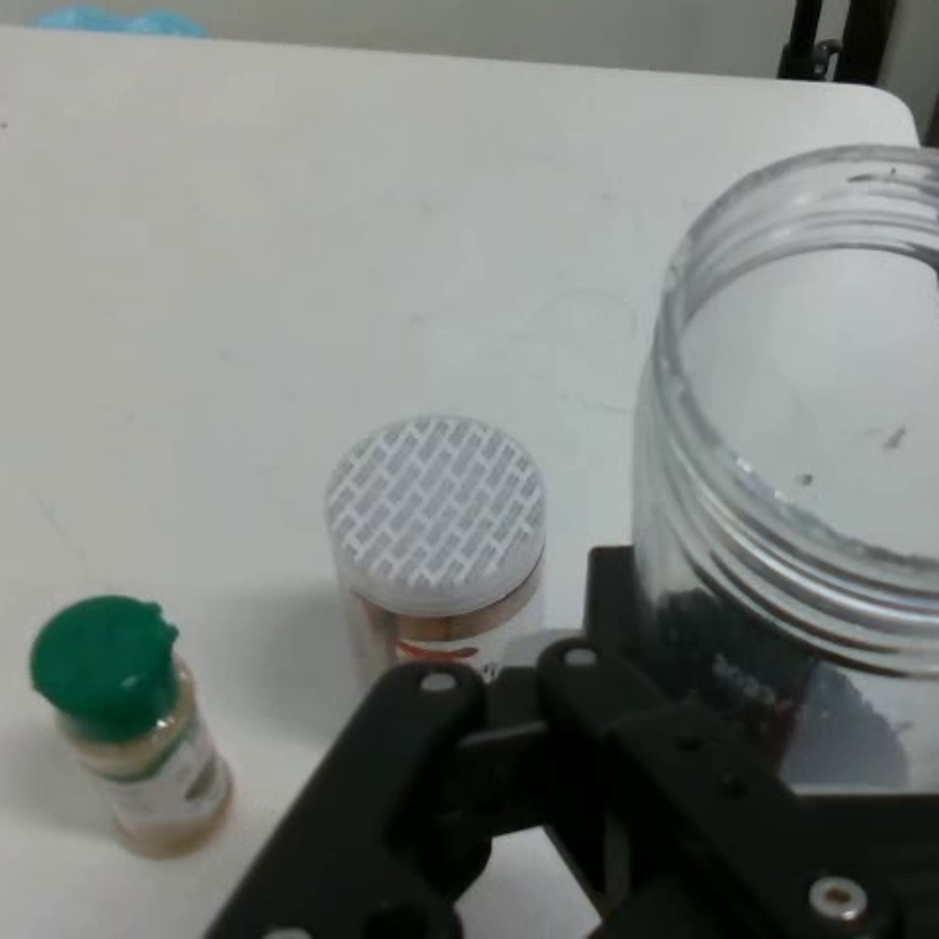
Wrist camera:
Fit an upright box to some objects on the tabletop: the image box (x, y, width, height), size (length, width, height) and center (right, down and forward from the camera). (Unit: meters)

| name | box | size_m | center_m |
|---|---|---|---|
| green-capped spice bottle | [29, 597, 204, 260] | [0.035, 0.035, 0.101] | [-0.095, 0.083, 0.378] |

